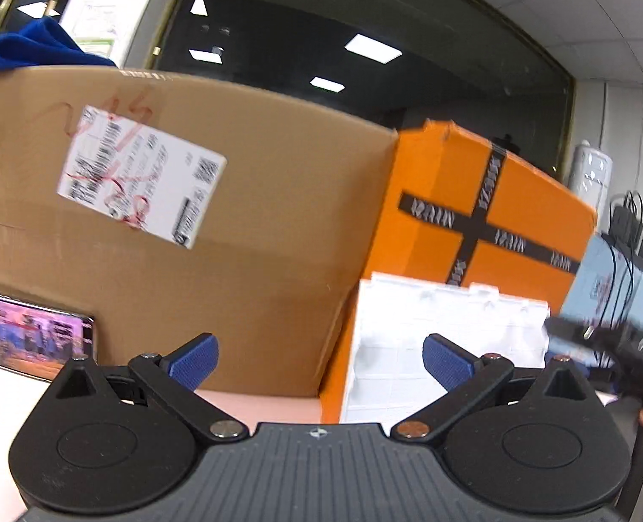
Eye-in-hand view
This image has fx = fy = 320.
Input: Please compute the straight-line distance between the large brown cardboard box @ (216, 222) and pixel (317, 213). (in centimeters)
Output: 8.0
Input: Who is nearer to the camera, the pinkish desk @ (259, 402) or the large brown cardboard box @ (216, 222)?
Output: large brown cardboard box
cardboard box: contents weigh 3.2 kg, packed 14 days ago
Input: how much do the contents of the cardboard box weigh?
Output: the contents weigh 3.2 kg.
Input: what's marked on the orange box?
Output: it has dark bands with pale lettering that cross each other.
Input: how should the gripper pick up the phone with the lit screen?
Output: grip it gently by its edges so nothing presses hard on the screen.
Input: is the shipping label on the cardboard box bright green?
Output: no, the shipping label is white with black print.
